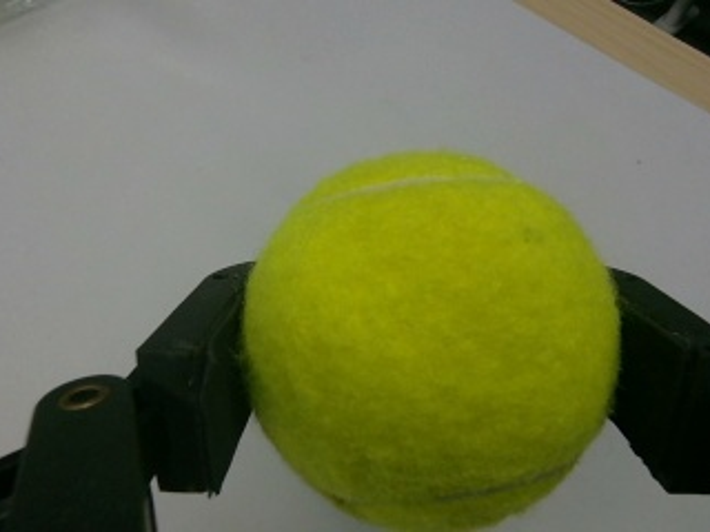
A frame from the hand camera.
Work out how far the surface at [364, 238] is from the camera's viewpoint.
7.1 centimetres.
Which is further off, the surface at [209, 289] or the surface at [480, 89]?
The surface at [480, 89].
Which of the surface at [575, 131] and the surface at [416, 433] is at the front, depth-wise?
The surface at [416, 433].
